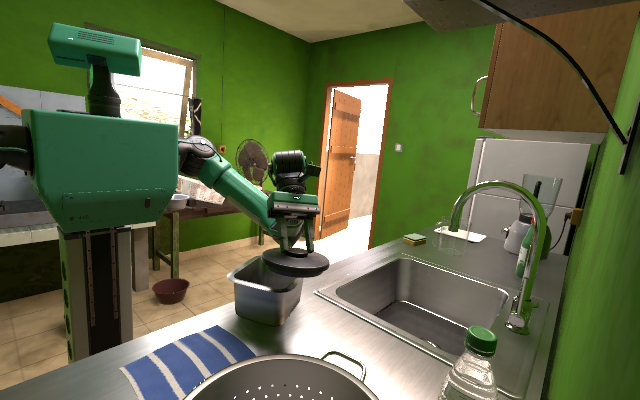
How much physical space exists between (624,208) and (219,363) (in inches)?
23.72

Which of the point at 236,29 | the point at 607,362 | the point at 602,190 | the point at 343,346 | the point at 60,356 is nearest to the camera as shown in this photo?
the point at 607,362

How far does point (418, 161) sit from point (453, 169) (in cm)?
35.1

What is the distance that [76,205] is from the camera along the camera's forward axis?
750 millimetres

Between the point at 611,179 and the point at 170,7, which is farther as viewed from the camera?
the point at 170,7

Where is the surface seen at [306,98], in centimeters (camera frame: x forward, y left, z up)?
(396.2, 17.8, 133.6)

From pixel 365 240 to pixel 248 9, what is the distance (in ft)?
10.27

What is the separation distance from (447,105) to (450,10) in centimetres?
269.1

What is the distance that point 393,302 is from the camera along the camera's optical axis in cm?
116.8

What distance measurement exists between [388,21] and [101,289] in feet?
10.42

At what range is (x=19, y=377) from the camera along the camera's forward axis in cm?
155.1

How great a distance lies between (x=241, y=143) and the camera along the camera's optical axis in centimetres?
311.8

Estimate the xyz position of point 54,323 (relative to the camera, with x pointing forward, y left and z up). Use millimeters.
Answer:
(1982, 1748, -813)

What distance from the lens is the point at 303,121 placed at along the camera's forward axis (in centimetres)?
400.7

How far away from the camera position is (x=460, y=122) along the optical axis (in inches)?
107.93

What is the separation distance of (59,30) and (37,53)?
1960 millimetres

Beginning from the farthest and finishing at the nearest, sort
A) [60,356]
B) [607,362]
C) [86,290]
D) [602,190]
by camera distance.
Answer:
[60,356]
[86,290]
[602,190]
[607,362]

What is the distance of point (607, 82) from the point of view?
81.5 centimetres

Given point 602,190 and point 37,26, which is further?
point 37,26

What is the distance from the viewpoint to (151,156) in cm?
85.3

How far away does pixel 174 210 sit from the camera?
2.44m

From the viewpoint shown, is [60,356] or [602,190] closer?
[602,190]

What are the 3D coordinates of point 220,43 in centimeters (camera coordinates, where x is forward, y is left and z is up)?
(296.9, 98.1, 154.3)
